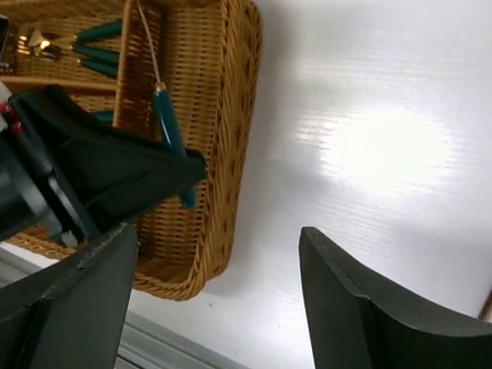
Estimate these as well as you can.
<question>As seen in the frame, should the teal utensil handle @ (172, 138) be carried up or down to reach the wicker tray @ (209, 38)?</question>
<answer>up</answer>
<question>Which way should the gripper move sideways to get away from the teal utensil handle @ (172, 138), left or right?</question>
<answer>right</answer>
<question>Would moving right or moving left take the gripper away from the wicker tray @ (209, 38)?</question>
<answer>right</answer>
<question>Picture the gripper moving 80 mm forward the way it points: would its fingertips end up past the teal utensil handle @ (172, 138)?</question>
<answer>No</answer>
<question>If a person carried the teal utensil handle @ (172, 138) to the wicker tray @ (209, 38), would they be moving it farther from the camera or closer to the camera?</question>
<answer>farther</answer>
